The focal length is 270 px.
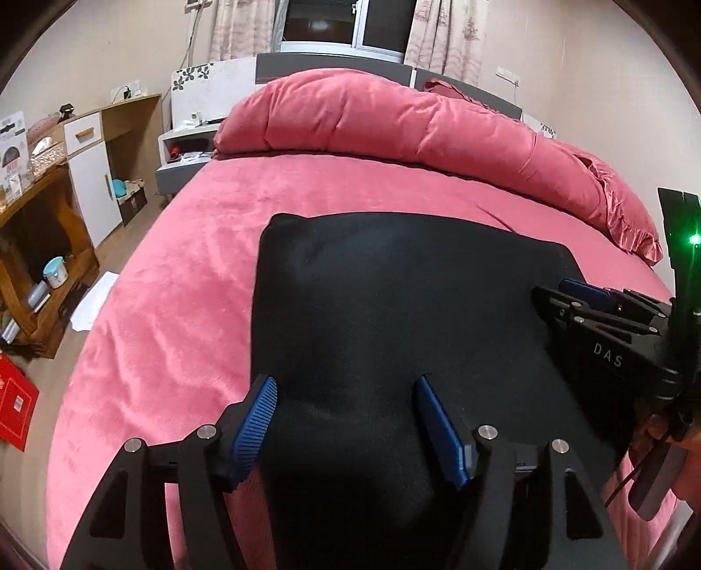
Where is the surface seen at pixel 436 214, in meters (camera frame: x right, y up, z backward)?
(0.124, 0.124, -0.332)

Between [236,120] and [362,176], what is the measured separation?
0.29 meters

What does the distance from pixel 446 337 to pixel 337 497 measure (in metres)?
0.10

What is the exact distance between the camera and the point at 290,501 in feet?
0.29

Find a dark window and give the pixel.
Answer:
(350, 22)

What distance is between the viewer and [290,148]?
48.6 cm

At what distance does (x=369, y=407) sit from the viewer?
0.12m

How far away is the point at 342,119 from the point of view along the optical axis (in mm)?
430

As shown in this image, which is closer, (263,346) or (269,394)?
(269,394)

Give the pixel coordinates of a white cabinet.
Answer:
[94,175]

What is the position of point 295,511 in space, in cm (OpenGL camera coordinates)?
(-2.0, -8.5, -8.7)

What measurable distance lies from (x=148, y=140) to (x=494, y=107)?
2439 millimetres

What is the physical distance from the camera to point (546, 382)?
0.13 metres

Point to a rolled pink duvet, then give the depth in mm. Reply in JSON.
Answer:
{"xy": [394, 127], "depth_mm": 438}

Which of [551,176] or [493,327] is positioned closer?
[493,327]

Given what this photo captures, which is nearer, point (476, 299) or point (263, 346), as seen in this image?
point (263, 346)

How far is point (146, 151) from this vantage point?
4.186ft

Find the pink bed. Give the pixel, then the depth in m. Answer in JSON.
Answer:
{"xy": [175, 285], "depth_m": 0.207}

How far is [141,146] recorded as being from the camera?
1234 mm

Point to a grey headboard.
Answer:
(332, 61)

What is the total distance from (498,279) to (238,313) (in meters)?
0.20

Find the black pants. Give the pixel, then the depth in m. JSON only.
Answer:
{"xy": [394, 307], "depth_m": 0.152}

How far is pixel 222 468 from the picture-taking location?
0.198 feet
